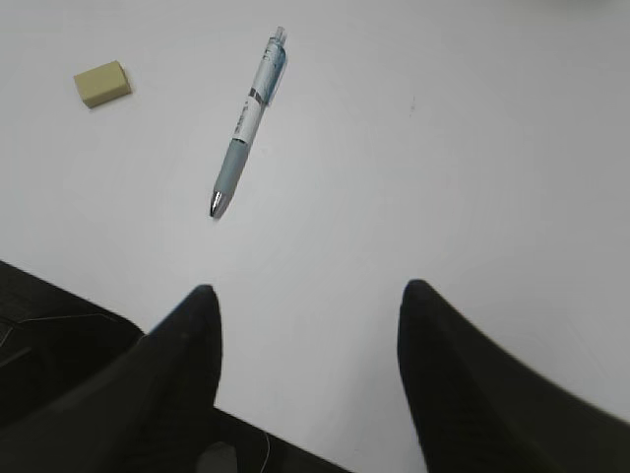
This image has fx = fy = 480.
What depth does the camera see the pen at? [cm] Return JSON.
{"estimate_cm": 32.4}
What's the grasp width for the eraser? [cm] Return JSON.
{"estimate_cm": 3.3}
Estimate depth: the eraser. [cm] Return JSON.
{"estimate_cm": 33.1}
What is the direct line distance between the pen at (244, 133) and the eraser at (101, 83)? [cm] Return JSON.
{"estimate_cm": 10.4}
